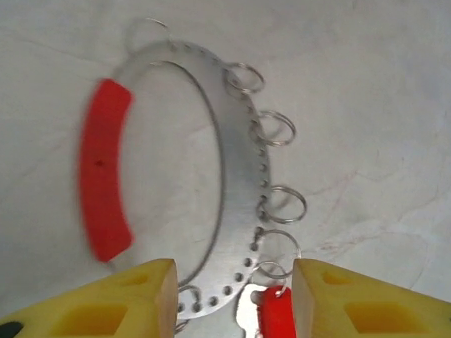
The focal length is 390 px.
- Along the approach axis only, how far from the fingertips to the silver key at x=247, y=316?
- Approx. 2.3 inches.
